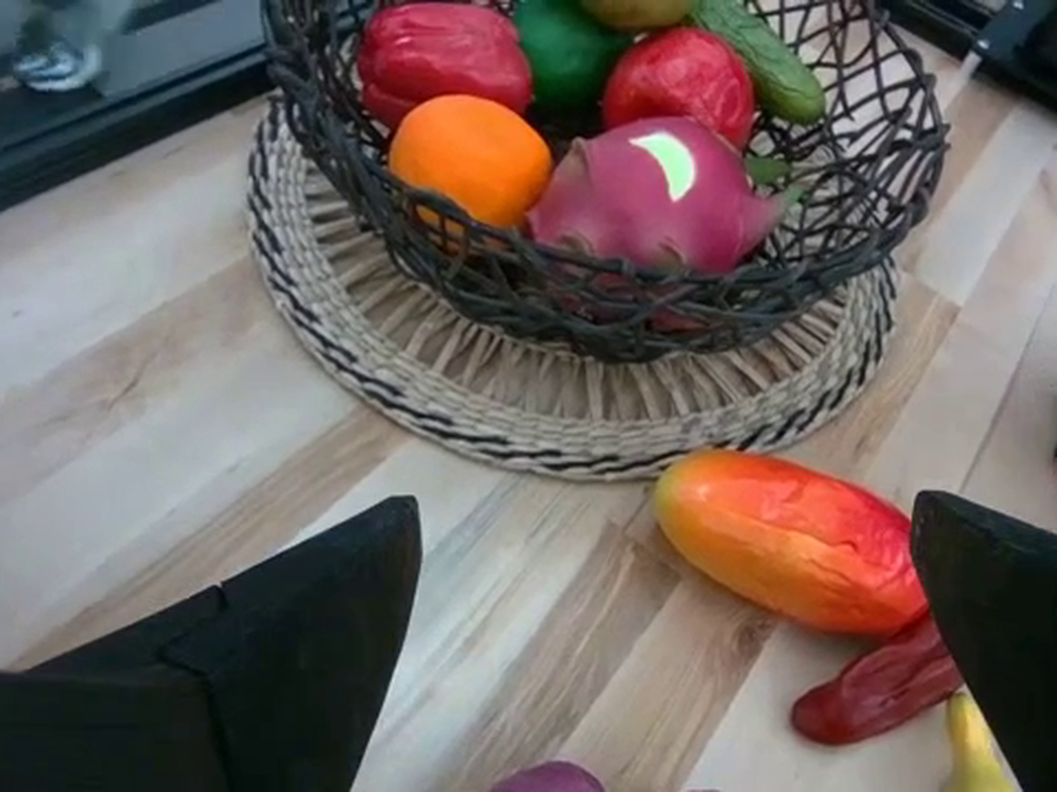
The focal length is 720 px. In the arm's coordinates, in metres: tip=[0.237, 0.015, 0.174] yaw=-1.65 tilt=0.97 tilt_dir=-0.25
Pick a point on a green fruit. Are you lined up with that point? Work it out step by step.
Green fruit: pixel (782, 78)
Going straight down, the gripper lands at: (511, 737)
Gap right in the image ≈ 0.123 m
Gap up in the image ≈ 0.340 m
Image right, in the arm's axes = (cos(yaw), sin(yaw)) = (cos(-1.65), sin(-1.65)) = (-0.079, -0.997)
Image up, in the arm's axes = (-sin(yaw), cos(yaw)) = (0.997, -0.079)
Move = gap right · image right + gap up · image up = 0.123 · (-0.079, -0.997) + 0.340 · (0.997, -0.079) = (0.329, -0.149) m
New position = tip + move = (0.237, 0.015) + (0.329, -0.149) = (0.566, -0.134) m
Length of the move = √(0.329² + (-0.149)²) = 0.361 m
Lined up (within 0.02 m)? 0.361 ≥ 0.02, so no
